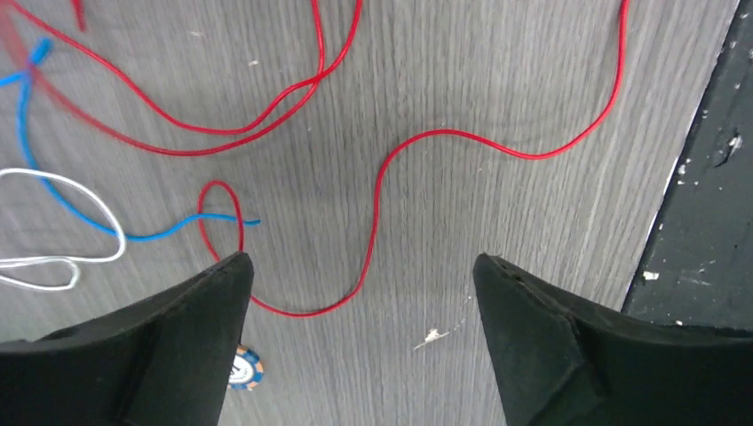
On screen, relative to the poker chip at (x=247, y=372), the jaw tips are higher.
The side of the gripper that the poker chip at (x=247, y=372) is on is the left.
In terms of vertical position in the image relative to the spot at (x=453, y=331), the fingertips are further up.
